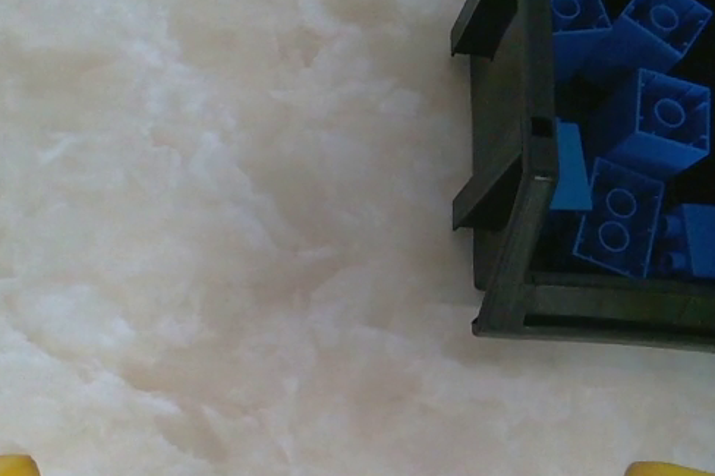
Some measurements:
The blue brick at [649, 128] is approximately 1.8 inches in width.
